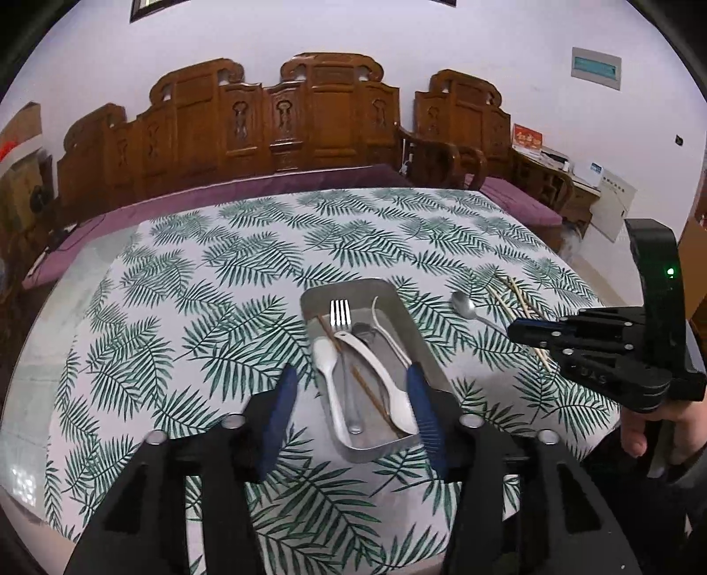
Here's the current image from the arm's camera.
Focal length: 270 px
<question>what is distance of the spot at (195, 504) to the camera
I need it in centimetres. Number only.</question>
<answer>18.1</answer>
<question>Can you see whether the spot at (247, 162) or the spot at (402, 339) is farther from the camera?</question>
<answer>spot at (247, 162)</answer>
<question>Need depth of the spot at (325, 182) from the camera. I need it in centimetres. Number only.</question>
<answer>109.8</answer>
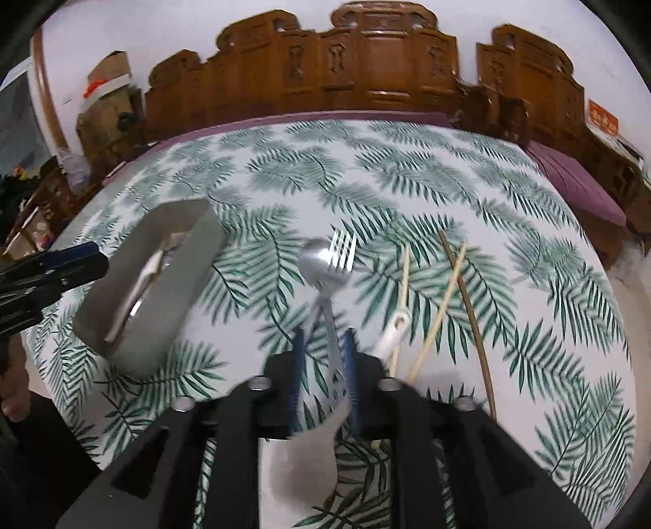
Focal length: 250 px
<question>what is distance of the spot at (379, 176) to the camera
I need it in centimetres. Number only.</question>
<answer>35.3</answer>
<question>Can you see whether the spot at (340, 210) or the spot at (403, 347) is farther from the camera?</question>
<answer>spot at (340, 210)</answer>
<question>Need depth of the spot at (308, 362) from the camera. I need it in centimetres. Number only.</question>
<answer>18.6</answer>
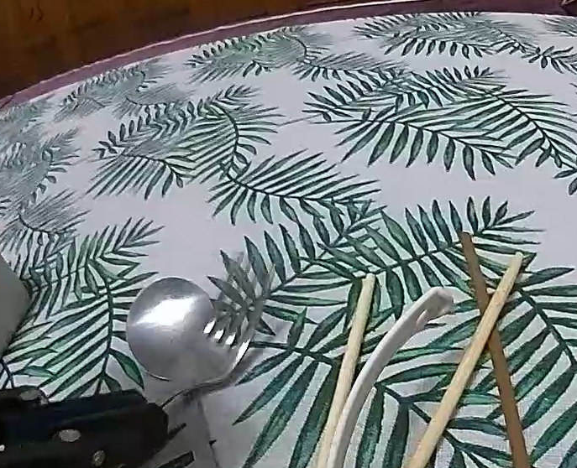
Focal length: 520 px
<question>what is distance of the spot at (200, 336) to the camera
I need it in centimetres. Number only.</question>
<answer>21.6</answer>
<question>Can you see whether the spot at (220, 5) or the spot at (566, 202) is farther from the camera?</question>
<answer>spot at (220, 5)</answer>
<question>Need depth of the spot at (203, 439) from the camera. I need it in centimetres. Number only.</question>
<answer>18.7</answer>
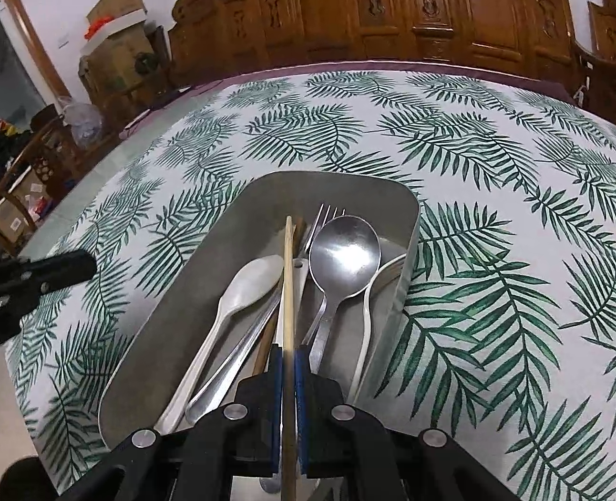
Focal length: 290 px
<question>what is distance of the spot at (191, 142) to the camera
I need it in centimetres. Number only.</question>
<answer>47.0</answer>
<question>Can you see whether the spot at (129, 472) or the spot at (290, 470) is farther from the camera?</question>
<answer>spot at (290, 470)</answer>
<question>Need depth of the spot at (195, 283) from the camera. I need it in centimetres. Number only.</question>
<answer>17.7</answer>
